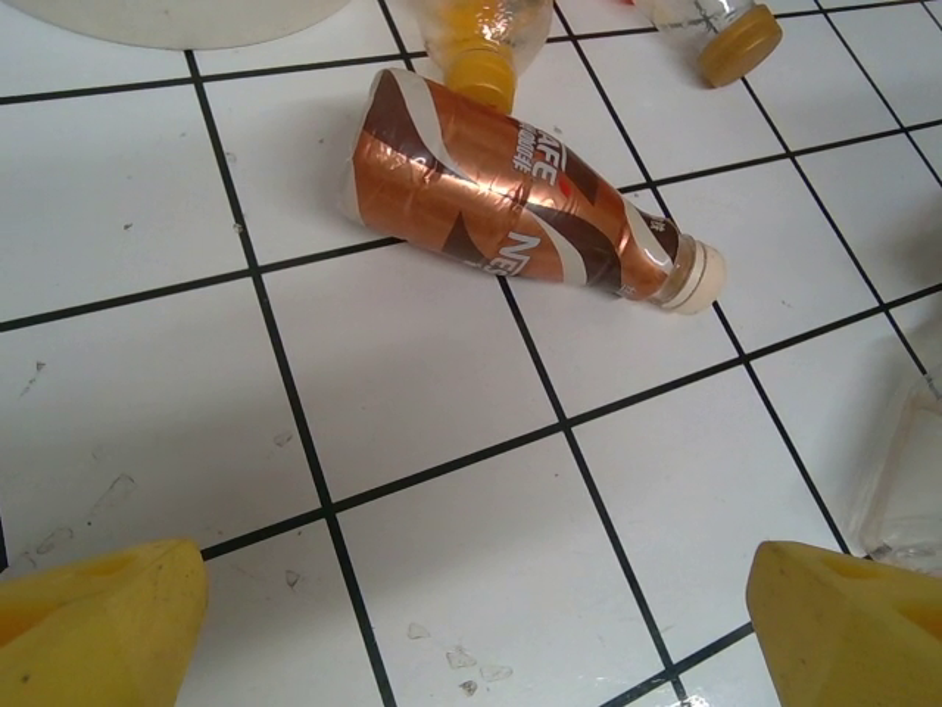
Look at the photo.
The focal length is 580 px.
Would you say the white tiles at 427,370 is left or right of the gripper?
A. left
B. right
A
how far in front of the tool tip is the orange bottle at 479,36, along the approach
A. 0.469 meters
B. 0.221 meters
B
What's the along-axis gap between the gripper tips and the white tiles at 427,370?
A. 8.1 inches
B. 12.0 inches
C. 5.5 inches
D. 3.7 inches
C
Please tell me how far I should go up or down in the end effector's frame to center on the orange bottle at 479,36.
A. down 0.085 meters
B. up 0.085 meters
B
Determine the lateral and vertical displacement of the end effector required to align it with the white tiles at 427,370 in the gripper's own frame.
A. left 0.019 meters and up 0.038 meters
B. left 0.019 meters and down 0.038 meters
B
